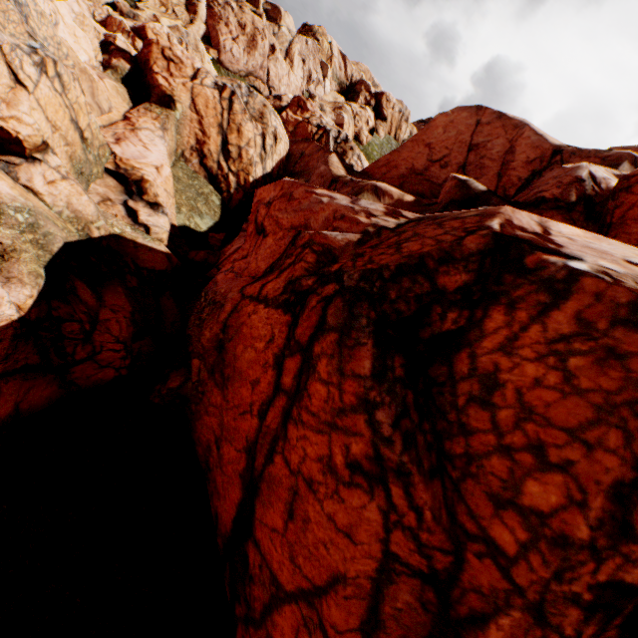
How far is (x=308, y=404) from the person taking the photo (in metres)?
6.84

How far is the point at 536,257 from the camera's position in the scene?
605 cm

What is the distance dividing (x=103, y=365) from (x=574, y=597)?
12.9 m

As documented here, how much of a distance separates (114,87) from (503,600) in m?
29.1

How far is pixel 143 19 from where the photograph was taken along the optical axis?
88.7ft

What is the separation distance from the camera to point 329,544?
243 inches

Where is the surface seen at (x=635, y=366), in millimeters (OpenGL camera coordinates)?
(4663, -698, -4699)

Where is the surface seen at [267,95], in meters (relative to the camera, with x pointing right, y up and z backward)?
(-5.91, 25.78, -36.75)

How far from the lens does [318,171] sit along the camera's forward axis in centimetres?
2488

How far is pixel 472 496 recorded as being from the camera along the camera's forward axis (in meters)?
5.38

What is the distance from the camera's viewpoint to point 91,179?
599 inches

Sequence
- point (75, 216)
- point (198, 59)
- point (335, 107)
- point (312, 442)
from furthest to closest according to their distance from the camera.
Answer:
point (335, 107), point (198, 59), point (75, 216), point (312, 442)

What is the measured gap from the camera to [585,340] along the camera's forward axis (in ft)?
17.1

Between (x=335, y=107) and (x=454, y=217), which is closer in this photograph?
(x=454, y=217)

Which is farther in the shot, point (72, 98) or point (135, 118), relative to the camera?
point (135, 118)

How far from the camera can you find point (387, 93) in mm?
56062

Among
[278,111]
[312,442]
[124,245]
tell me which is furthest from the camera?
[278,111]

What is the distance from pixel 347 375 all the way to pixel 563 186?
59.7 ft

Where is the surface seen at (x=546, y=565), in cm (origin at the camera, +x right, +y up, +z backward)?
(326, -353, -457)

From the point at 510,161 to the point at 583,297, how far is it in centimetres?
2459

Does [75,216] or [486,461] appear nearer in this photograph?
[486,461]

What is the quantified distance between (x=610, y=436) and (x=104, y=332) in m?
13.2

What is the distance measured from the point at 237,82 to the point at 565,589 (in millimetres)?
32141
